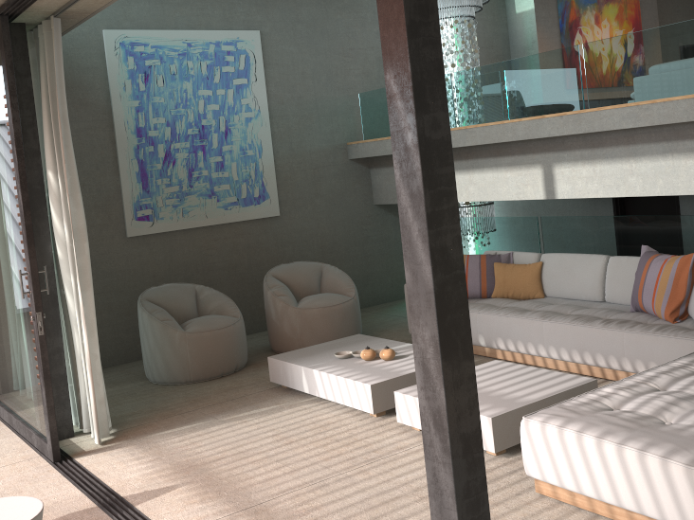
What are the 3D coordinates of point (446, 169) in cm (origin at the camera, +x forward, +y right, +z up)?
(232, 28, 25)

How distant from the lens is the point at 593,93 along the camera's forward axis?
22.9ft

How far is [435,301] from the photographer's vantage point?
2312 millimetres

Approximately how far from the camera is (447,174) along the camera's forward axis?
232 cm

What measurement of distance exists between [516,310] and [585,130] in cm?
161

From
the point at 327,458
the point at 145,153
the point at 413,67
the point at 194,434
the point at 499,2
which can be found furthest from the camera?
the point at 499,2

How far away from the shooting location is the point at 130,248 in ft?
27.6

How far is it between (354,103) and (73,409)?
16.3 ft

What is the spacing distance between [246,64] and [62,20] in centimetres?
329

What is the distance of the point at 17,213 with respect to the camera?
5.66m

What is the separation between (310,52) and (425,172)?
752cm

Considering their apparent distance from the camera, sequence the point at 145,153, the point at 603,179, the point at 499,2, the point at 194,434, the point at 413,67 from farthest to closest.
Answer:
the point at 499,2, the point at 145,153, the point at 603,179, the point at 194,434, the point at 413,67

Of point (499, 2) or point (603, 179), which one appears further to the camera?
point (499, 2)

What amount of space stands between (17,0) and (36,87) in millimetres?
1218

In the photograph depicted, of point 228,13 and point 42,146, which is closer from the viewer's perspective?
point 42,146

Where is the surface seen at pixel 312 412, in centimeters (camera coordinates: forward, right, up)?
(608, -24, -108)

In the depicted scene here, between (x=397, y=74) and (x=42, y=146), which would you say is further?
(x=42, y=146)

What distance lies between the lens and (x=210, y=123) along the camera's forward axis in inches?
346

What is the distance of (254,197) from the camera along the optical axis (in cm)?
911

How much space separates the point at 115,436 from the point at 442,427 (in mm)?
4224

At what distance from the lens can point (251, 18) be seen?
9.03 m

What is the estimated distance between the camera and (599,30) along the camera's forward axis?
37.4 ft

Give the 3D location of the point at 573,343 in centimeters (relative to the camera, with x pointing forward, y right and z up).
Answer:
(613, 165, -61)
